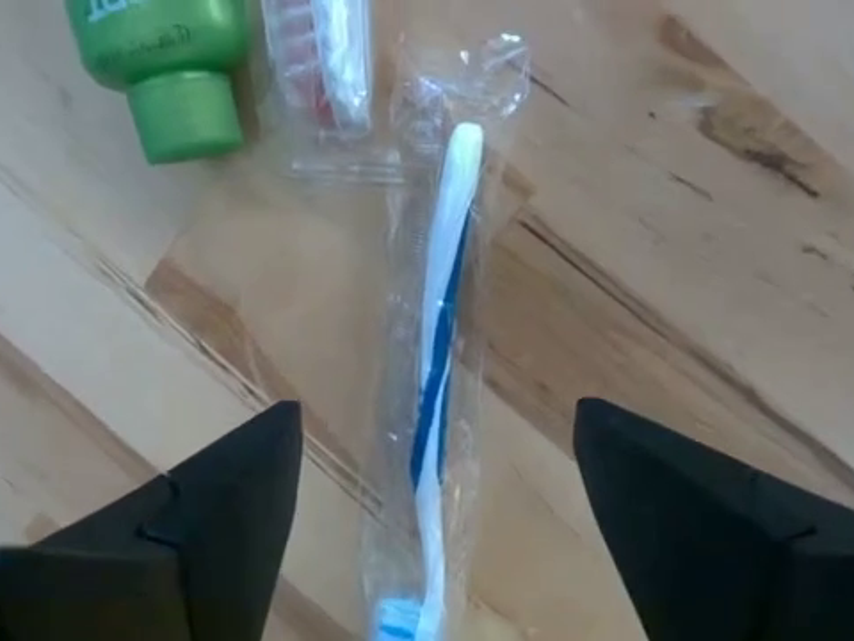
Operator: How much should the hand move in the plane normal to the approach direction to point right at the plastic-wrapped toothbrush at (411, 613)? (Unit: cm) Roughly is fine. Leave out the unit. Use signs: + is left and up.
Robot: [+1, -7]
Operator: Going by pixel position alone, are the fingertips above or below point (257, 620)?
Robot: above
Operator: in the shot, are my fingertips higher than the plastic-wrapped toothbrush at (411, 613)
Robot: yes
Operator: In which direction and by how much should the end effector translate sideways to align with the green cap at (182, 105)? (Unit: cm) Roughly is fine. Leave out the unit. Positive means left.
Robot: +6
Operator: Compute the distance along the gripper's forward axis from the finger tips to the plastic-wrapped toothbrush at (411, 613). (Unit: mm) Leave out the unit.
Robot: 23
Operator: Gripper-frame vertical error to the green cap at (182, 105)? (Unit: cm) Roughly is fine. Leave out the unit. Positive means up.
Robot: +6
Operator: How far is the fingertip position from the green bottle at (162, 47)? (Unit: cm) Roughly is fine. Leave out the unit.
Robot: 9
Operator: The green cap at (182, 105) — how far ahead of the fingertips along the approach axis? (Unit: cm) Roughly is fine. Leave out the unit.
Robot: 3
